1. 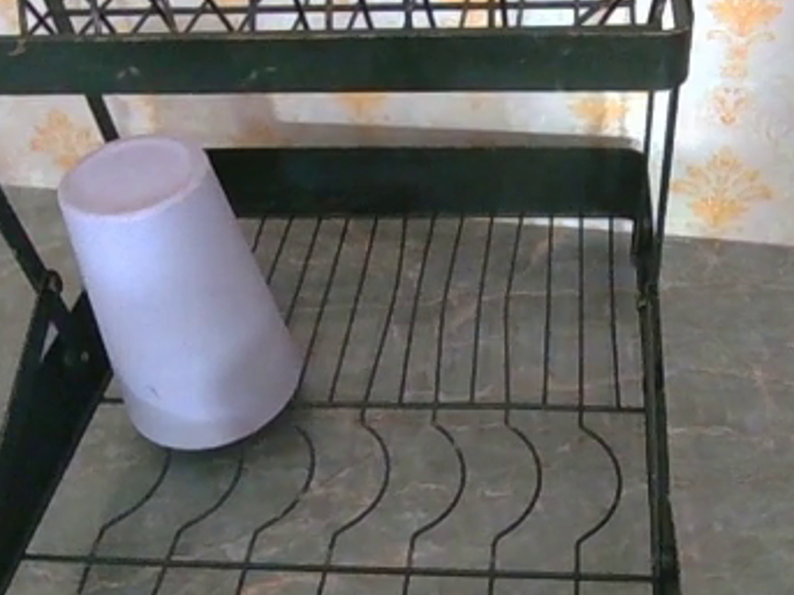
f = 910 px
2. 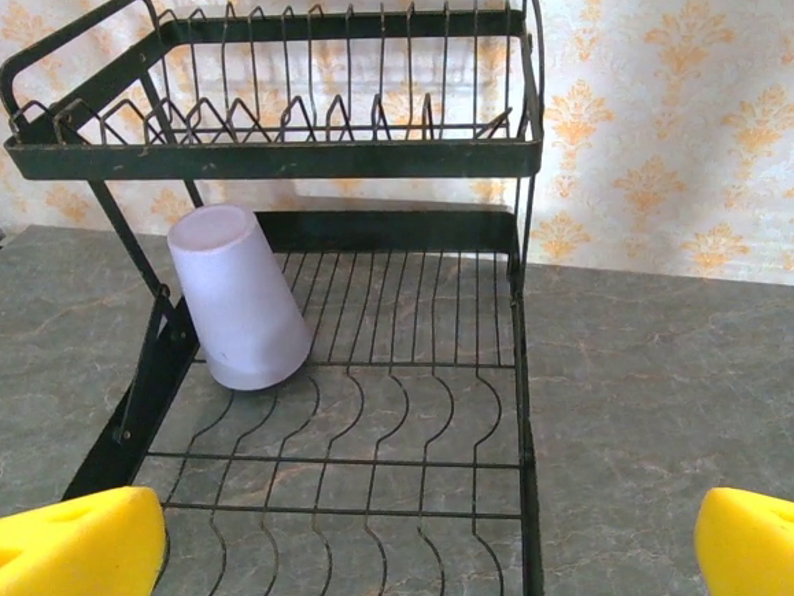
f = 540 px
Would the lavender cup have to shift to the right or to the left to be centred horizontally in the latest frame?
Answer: right
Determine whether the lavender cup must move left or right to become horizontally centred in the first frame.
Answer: right
